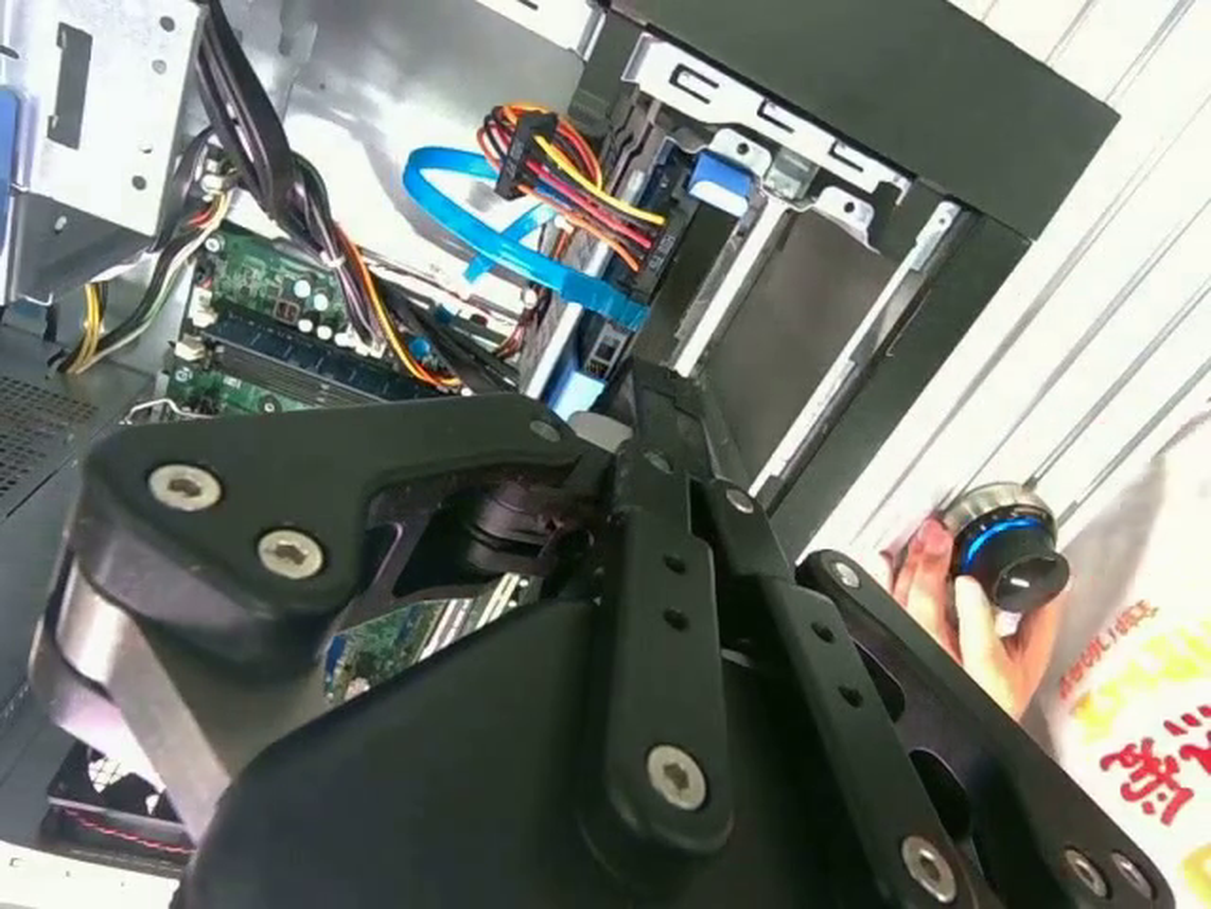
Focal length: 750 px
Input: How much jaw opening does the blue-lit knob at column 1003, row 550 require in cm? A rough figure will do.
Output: 7
